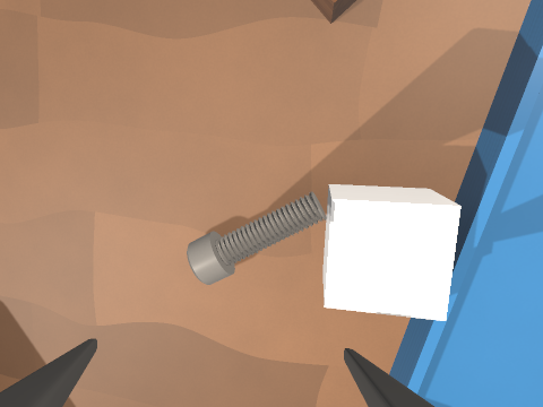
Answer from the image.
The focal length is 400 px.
Horizontally speaking, is the block located at [389, 250] right of the tool tip? -> Yep.
In the camera on the hand, the bolt is how much up or down from the gripper center line? Roughly is fine. -> Up by 24 mm.
Say how far the tool tip is from pixel [162, 76]. Roughly is fine. -> 105 mm.
I need to line up with the bolt. How far sideways? Roughly is fine. -> Right by 12 mm.
need to line up on pixel [141, 1], how much each way
Roughly is fine. -> Left by 31 mm, up by 114 mm.
camera to the block located at [389, 250] distance pls
Roughly is fine. -> 119 mm.
How far off is pixel [141, 1] from whoever took this picture? Roughly is fine. -> 157 mm.
